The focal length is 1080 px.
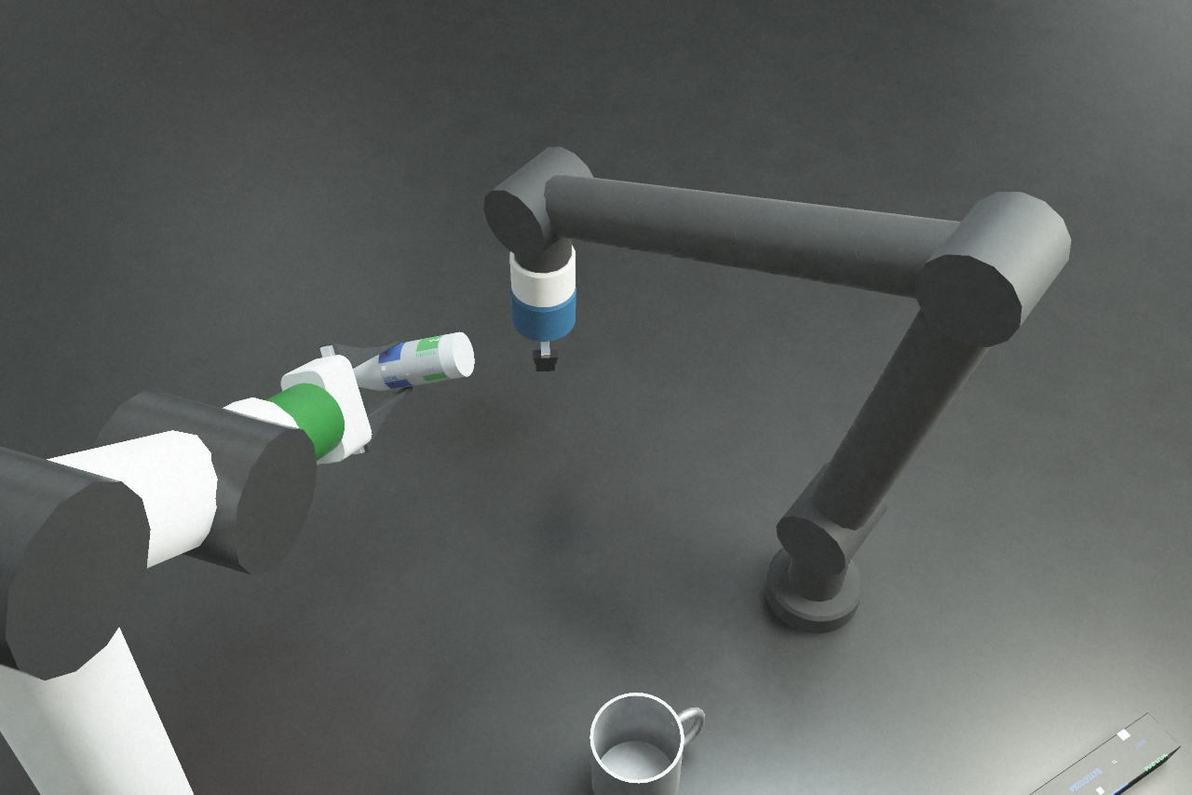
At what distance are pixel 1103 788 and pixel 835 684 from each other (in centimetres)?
27.2

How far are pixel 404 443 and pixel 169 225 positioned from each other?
59.9 cm

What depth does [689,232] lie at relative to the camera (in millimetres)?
950

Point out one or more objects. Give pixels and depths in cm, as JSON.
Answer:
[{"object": "mug", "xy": [640, 746], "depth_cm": 112.6}]

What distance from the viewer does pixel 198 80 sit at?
1.939 meters

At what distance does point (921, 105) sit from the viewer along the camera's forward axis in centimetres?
186.0

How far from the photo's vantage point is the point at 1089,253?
5.288 ft

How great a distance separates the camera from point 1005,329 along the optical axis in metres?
0.776

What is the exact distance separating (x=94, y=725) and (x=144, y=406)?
0.225 meters

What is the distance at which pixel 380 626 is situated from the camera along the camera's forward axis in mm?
1224

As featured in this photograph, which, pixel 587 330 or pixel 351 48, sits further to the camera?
pixel 351 48

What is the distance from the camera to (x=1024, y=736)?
1.131m

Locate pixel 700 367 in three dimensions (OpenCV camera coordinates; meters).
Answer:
(0.142, -0.041, 1.474)

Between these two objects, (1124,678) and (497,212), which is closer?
(497,212)

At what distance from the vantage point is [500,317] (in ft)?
5.055

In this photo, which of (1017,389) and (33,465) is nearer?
(33,465)

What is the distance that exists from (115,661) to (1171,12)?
7.036 ft

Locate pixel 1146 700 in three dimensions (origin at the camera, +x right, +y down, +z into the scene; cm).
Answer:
(58.7, 32.3, 115.5)
